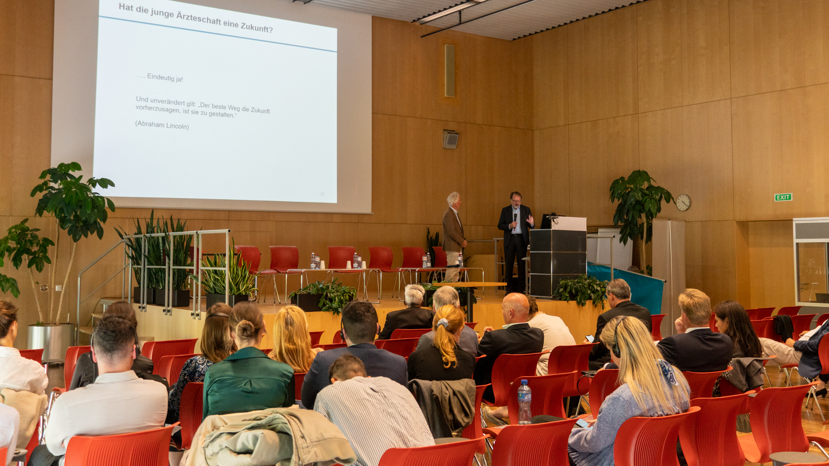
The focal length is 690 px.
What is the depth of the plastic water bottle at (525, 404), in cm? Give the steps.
Endpoints: (524, 379), (524, 424)
Actual span: about 23.9 cm
Span in pixels = 424 - 379 = 45 px
Distance from the camera = focal length * actual span / span in pixels = 690 * 23.9 / 45 = 366.5 cm
